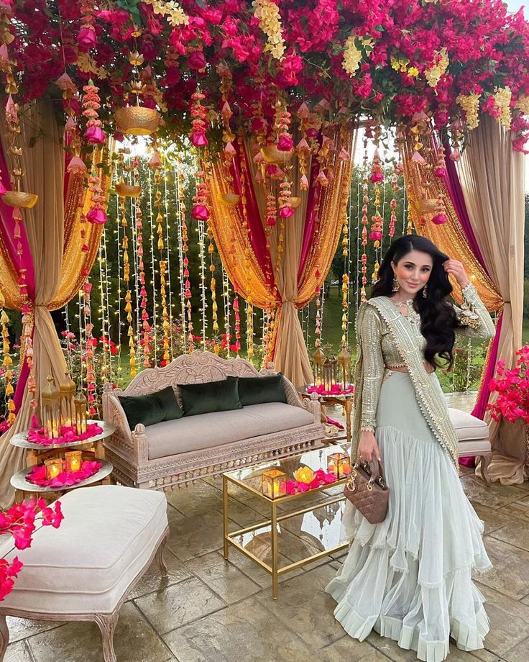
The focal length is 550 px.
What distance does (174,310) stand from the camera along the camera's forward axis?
6.88 metres

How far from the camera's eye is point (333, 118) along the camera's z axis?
4.21 metres

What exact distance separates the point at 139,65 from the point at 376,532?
2.83 metres

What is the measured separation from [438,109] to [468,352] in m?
3.76

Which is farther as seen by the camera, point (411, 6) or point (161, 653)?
point (411, 6)

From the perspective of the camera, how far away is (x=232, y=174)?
452 cm

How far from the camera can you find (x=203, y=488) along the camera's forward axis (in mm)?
4055

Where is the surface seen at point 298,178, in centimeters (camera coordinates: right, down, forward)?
(30, -135, 486)

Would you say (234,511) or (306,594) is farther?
(234,511)

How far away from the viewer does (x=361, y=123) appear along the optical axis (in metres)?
4.66

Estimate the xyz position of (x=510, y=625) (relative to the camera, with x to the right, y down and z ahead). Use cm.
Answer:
(107, 128, 240)

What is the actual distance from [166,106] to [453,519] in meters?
3.17

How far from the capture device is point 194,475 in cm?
370

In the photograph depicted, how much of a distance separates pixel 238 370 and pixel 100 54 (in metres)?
2.49

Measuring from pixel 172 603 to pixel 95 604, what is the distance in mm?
639

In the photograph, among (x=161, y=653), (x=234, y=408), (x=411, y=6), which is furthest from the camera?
(x=234, y=408)

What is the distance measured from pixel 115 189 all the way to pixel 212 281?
1.20 meters

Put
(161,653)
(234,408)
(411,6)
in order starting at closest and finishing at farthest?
(161,653)
(411,6)
(234,408)

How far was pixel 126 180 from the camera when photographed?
15.6ft

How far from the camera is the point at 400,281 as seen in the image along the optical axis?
2.37 meters

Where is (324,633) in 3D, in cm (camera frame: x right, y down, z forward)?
(26, 130, 236)

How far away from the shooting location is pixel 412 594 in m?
2.32

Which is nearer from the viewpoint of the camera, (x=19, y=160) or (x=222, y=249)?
(x=19, y=160)
